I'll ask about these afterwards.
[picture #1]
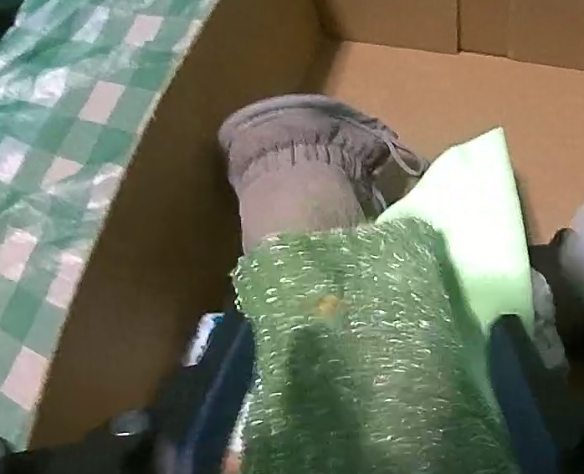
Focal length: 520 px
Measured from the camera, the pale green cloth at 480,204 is 18.8 cm away.
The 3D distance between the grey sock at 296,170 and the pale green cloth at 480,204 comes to 7.3 cm.
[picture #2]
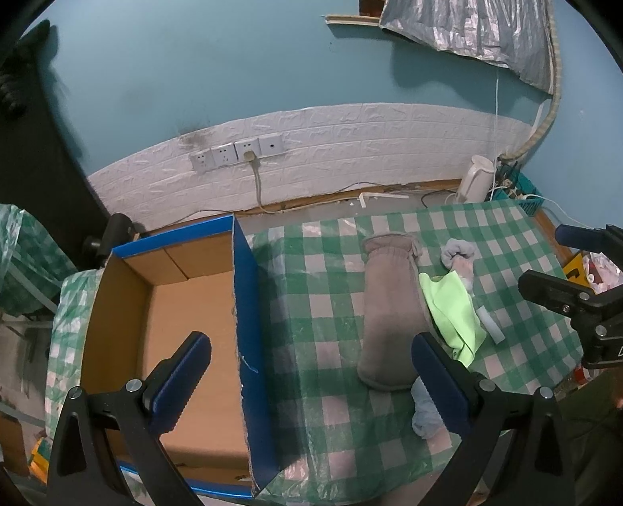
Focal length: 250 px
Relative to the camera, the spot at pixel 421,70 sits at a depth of 60.3 cm.
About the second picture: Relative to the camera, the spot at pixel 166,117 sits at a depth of 61.1 cm.
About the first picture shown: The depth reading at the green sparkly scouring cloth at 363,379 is 14.8 cm.
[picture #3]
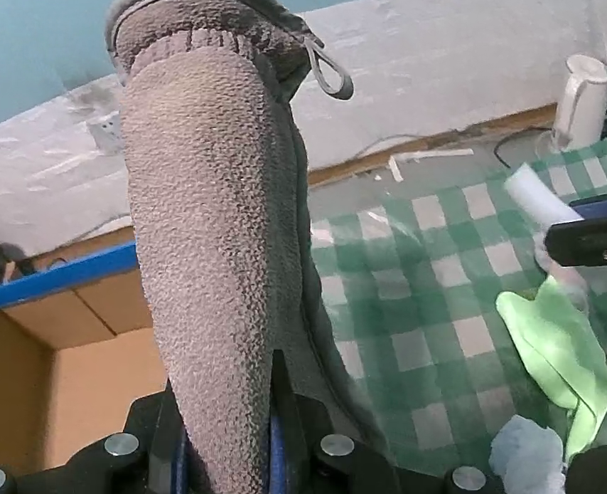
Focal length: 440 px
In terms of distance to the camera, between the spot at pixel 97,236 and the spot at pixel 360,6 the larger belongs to the spot at pixel 97,236.
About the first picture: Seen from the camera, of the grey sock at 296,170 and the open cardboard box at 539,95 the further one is the open cardboard box.
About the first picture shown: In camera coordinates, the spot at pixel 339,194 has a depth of 19.1 cm.
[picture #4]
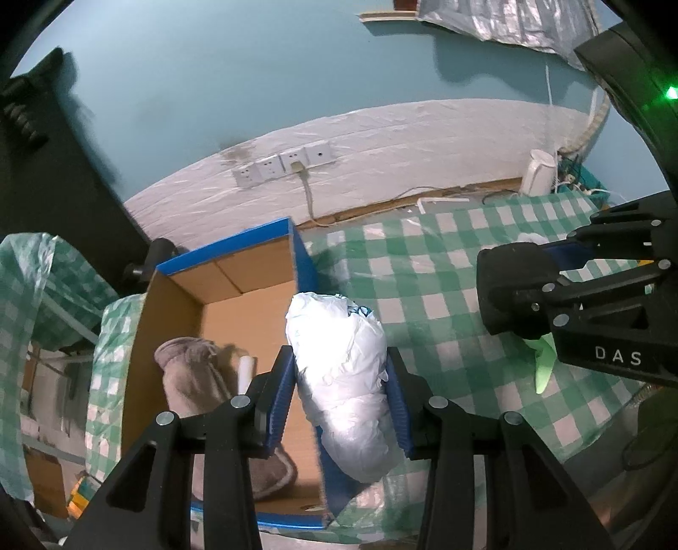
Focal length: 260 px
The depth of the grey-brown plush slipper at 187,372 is 23.8 cm.
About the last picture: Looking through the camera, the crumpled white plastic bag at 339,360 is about 9.9 cm away.
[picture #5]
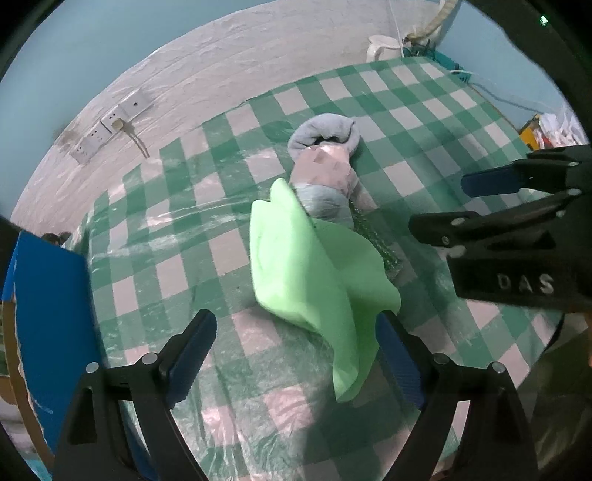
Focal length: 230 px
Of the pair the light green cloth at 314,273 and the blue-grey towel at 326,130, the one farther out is the blue-grey towel.
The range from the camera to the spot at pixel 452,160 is 18.8 cm.
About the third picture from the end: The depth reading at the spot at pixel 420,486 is 7.2 cm.
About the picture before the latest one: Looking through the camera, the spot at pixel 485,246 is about 34.9 cm away.
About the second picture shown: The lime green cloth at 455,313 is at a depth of 26.2 cm.
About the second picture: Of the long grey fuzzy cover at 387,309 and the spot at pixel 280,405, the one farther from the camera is the long grey fuzzy cover at 387,309.
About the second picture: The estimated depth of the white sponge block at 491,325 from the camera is 28.5 cm.
